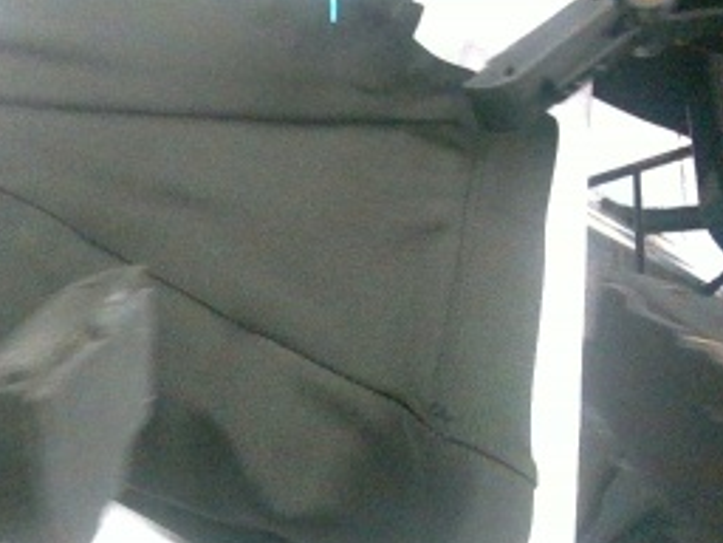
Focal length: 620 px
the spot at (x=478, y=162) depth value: 229 mm
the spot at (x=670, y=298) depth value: 91 mm
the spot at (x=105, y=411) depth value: 77 mm
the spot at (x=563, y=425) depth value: 184 mm
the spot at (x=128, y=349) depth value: 83 mm
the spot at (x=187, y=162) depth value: 177 mm
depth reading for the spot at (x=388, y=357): 169 mm
